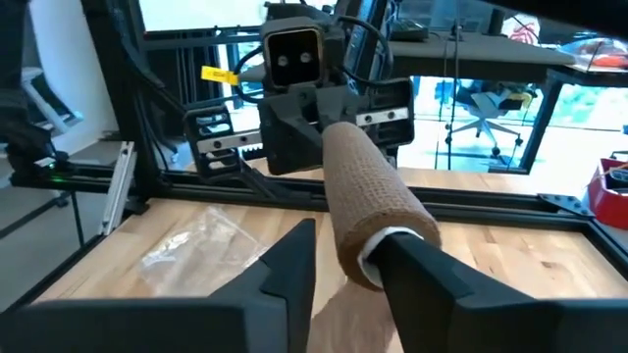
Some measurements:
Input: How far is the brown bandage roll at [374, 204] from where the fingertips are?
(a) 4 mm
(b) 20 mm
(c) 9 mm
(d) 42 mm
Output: b
